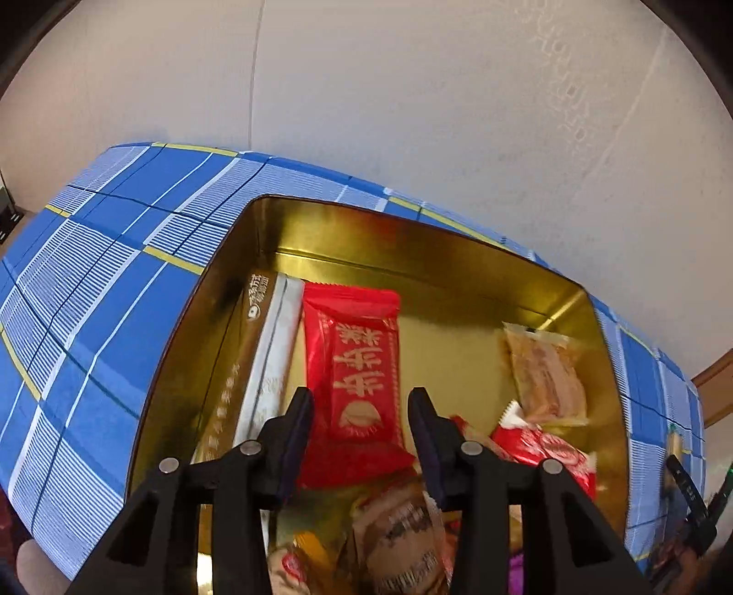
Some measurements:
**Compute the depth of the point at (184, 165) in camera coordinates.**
24.3 cm

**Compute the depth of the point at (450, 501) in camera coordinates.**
6.3 cm

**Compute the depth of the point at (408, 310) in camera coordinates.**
19.6 cm

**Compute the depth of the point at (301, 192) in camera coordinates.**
24.4 cm

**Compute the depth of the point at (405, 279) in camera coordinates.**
20.9 cm

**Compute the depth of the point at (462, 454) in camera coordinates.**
7.3 cm

